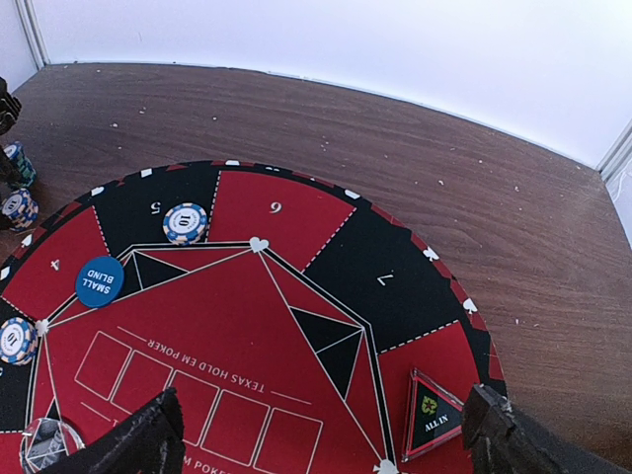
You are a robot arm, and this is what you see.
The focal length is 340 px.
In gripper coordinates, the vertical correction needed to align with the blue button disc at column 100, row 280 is 0.04 meters down.
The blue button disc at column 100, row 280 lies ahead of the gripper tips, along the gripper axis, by 0.14 meters.
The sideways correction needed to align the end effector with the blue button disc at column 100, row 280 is 0.19 meters to the left.
